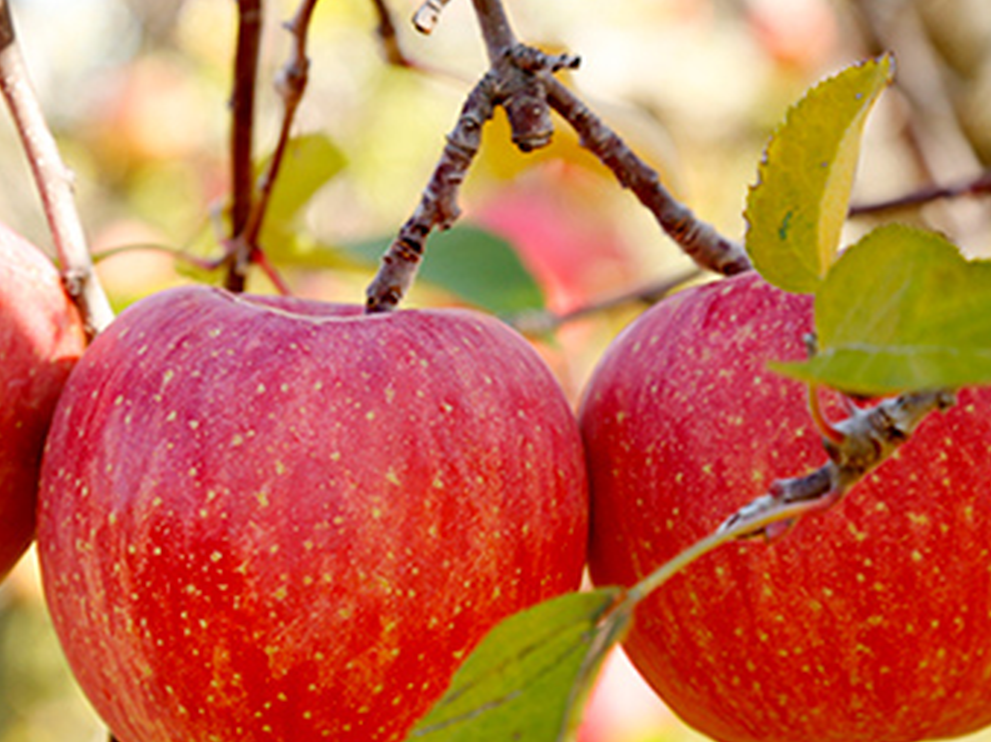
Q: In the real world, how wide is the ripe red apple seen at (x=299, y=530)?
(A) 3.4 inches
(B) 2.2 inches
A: A
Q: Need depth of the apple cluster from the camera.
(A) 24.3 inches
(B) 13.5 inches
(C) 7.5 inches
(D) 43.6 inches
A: B
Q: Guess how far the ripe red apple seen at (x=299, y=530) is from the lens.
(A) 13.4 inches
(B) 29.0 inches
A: A
